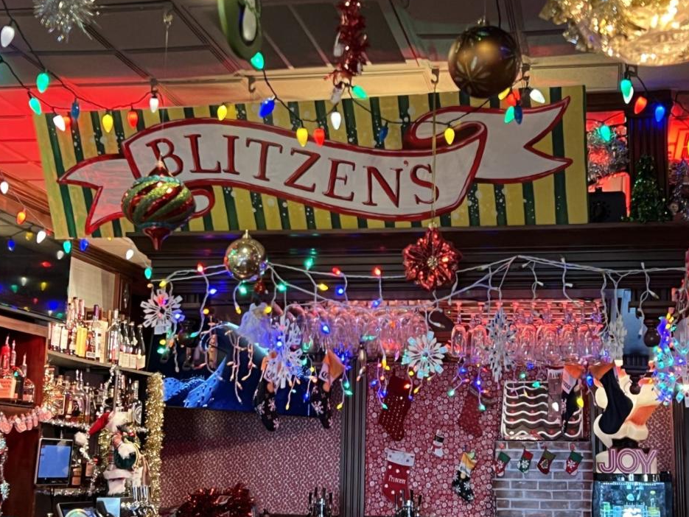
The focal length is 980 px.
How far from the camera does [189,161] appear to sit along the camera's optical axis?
5.23m

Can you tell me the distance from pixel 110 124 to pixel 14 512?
121 inches

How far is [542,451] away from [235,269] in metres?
4.99

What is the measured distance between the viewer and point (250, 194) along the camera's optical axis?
17.2 feet

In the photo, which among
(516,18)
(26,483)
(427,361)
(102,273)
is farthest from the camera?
(102,273)

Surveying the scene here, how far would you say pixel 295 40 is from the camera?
4741 mm

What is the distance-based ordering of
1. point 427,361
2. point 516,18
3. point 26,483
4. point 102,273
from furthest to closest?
point 102,273 → point 26,483 → point 427,361 → point 516,18

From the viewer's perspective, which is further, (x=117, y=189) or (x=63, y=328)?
(x=63, y=328)

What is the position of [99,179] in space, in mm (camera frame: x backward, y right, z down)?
(-5429, -1341, -434)

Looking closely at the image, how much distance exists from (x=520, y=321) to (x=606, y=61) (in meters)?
1.56

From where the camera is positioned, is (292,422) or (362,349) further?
(292,422)

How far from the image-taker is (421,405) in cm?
919

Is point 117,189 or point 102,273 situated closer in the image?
point 117,189

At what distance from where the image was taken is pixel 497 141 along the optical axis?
16.1ft

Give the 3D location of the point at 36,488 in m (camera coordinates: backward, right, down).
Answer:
(-6.81, -2.12, 1.58)

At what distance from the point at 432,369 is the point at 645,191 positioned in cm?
146

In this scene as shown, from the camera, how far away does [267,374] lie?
18.3ft

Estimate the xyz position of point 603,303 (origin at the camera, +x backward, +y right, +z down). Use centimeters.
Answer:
(-520, 138, 24)

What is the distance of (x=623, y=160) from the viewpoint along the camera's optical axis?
17.4 feet

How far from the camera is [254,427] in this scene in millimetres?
9436

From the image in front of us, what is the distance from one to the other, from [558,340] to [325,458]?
424 centimetres

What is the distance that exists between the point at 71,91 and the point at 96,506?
332cm

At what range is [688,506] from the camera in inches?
367
